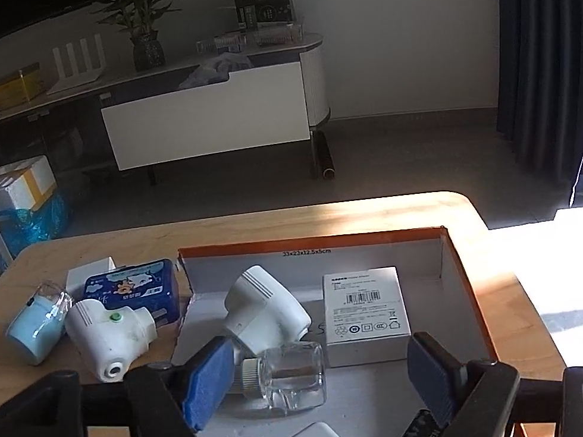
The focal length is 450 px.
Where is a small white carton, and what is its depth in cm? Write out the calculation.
Position in the image: (367, 323)
Edges: (324, 321), (405, 311)
Span in pixels = √((405 − 324)² + (321 − 311)²) = 82 px
Real span ≈ 5.6 cm
Depth = focal length × real span ÷ span in pixels = 450 × 5.6 ÷ 82 = 30.7 cm
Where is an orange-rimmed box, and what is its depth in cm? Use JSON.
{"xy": [370, 406], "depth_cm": 26.7}
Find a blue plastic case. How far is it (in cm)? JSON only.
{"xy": [149, 286], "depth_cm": 35.7}
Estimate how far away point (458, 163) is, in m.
1.403
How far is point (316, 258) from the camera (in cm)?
36.1
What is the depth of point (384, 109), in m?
1.625
